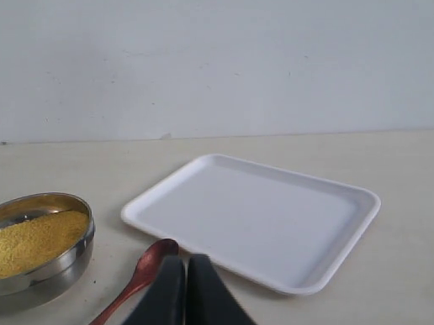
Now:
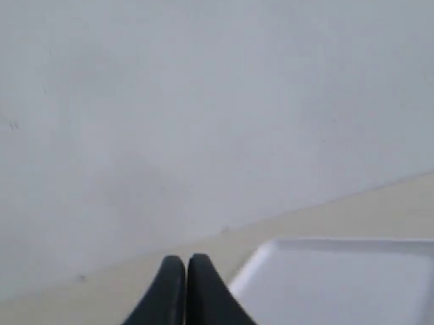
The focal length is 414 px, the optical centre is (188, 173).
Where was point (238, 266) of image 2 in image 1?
[170, 171]
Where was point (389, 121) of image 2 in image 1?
[354, 69]
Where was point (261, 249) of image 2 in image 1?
[196, 161]
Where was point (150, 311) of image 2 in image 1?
on the gripper
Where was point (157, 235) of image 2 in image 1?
[96, 123]
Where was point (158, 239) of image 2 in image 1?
[96, 128]
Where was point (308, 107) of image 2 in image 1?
[284, 31]
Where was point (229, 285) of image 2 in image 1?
[157, 186]
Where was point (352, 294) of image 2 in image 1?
[271, 217]
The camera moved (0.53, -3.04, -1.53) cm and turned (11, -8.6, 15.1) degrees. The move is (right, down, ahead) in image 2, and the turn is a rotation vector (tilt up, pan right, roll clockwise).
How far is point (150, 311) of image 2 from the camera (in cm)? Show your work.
Same point in image 1: it moves with the camera, so can't triangulate
Depth by eye ≈ 8.5 cm
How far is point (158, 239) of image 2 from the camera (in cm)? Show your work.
Same point in image 1: (96, 128)
Lens distortion: small
With the camera's turn undone = (96, 128) rotated by (-11, 8.6, -15.1) degrees = (161, 224)
Disparity in y = 224 − 239 = -15 px
Pixels from centre = 224 − 173 = 51 px
Depth = (focal length × move down − pixels from centre × move ahead) ÷ disparity = (414 × (-3.04) − 51 × (-1.53)) ÷ (-15) = (-1258.56 − (-78.03)) ÷ (-15) = -1180.53 ÷ (-15) = 78.7 cm
